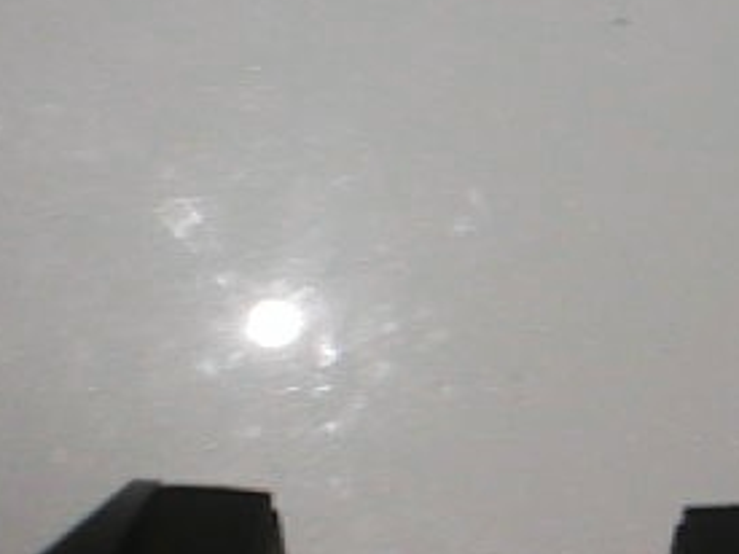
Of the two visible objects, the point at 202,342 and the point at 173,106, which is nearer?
the point at 202,342

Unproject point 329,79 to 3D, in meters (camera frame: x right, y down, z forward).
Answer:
(-0.014, -0.069, 0.462)

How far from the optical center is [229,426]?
400 millimetres

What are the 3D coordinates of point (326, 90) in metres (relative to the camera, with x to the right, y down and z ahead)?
(-0.015, -0.065, 0.460)

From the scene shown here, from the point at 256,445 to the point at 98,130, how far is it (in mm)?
128

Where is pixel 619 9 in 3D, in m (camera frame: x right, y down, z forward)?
(0.091, -0.097, 0.473)

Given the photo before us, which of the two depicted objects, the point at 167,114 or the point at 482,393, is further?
the point at 167,114

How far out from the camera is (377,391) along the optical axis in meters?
0.40

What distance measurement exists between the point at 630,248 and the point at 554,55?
82 millimetres

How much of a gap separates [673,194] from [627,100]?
0.134ft

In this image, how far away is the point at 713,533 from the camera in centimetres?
10.7

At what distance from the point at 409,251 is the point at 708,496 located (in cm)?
12.2

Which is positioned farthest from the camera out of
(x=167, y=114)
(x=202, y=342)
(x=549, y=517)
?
(x=167, y=114)

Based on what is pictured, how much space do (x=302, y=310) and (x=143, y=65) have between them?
0.369 ft

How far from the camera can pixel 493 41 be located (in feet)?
1.53

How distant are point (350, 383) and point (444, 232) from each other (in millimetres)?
61

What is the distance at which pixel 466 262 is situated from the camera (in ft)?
1.39

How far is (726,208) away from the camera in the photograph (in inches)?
16.93

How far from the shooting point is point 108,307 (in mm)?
422

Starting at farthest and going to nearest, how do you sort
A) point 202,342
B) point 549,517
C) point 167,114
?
1. point 167,114
2. point 202,342
3. point 549,517

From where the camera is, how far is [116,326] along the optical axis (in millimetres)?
419

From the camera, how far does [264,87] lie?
0.46m

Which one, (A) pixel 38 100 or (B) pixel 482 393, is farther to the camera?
(A) pixel 38 100
